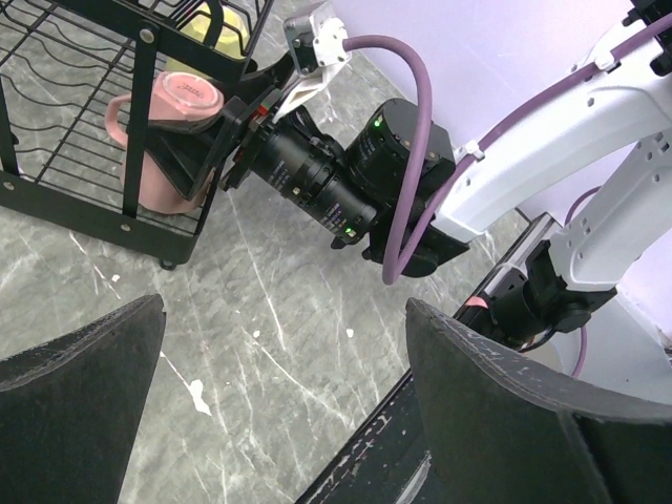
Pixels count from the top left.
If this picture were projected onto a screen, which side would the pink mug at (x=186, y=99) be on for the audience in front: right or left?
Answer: left
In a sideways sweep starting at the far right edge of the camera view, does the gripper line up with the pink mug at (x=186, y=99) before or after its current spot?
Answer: after
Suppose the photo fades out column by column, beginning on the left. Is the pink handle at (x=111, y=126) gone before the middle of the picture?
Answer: yes
